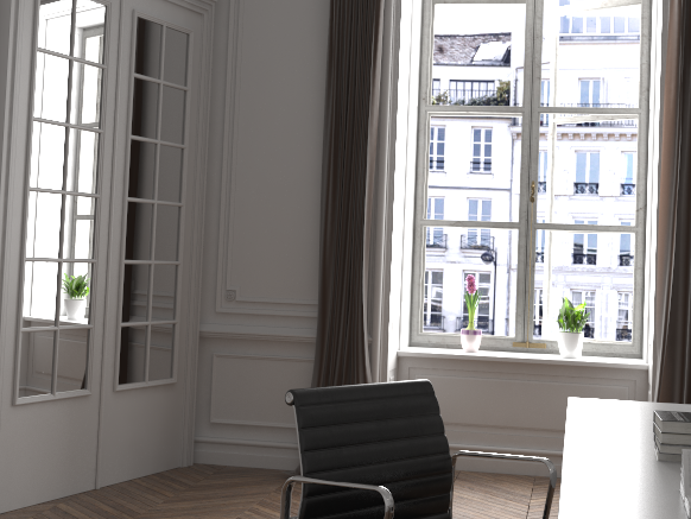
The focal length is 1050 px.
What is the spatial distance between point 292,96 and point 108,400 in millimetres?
2028

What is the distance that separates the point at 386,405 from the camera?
8.65ft

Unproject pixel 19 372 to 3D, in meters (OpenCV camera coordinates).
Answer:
(-1.52, 0.52, 5.02)

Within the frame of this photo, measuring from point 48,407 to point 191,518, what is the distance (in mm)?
900

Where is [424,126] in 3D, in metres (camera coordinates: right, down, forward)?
(0.51, -0.85, 6.68)

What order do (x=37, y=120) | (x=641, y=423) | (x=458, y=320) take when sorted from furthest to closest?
1. (x=458, y=320)
2. (x=37, y=120)
3. (x=641, y=423)

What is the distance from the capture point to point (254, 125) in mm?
6246

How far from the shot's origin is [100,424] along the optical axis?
552 centimetres

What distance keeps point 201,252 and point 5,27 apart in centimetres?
184

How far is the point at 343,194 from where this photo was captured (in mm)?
6035

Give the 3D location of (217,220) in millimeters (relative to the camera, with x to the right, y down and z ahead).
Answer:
(-759, -236, 6294)

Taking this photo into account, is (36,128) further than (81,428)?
No

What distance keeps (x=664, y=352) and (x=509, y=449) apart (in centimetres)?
117

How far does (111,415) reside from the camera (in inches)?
221

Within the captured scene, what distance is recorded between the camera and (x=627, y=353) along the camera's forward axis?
21.0ft

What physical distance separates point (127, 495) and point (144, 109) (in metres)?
2.03

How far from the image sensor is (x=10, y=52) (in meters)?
4.84

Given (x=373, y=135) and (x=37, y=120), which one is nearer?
(x=37, y=120)

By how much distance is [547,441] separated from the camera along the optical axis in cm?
620

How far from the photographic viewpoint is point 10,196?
488 cm

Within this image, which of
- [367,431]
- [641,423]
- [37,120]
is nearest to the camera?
[367,431]

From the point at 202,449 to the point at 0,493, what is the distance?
1.51 m

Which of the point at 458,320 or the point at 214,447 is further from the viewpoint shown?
the point at 458,320
